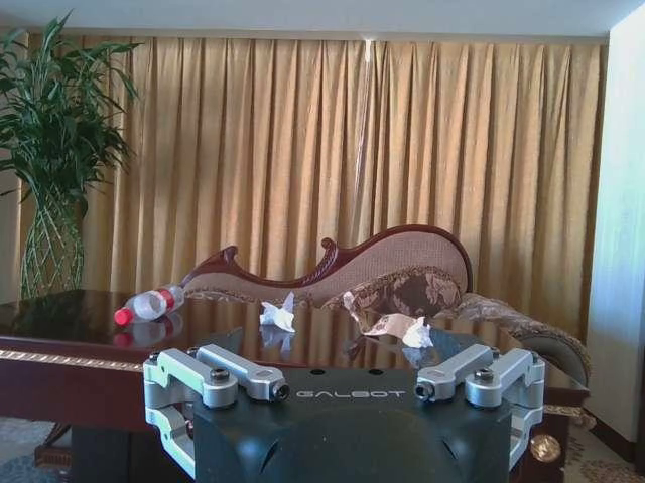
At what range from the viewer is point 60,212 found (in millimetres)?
2240

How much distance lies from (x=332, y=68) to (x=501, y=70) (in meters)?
1.163

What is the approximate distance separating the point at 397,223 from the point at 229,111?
1.448 meters

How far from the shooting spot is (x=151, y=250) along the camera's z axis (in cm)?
290.9

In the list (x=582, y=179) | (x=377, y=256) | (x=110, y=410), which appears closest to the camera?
(x=110, y=410)

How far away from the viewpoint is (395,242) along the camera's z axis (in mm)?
2207

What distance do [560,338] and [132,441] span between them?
4.546 feet

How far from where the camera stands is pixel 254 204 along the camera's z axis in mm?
2831

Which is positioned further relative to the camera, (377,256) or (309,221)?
(309,221)

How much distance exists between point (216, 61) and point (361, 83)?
105.6cm

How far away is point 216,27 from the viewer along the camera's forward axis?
258.1cm

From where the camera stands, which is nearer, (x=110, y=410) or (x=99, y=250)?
(x=110, y=410)

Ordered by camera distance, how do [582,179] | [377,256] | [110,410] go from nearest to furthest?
[110,410] → [377,256] → [582,179]

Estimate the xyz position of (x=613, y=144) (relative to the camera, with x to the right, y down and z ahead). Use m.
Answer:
(1.619, -0.550, 2.154)

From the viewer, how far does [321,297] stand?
7.109 feet

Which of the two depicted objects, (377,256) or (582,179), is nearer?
(377,256)

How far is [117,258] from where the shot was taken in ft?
9.517

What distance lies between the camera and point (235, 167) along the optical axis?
2.834 metres

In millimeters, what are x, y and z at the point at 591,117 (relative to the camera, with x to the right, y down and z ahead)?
(1827, -854, 2628)

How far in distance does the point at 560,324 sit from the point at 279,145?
2.287 metres

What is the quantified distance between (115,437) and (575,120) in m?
3.131

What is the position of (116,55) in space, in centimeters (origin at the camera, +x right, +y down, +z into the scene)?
(-148.4, -138.3, 286.3)

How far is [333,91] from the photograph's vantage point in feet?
9.049
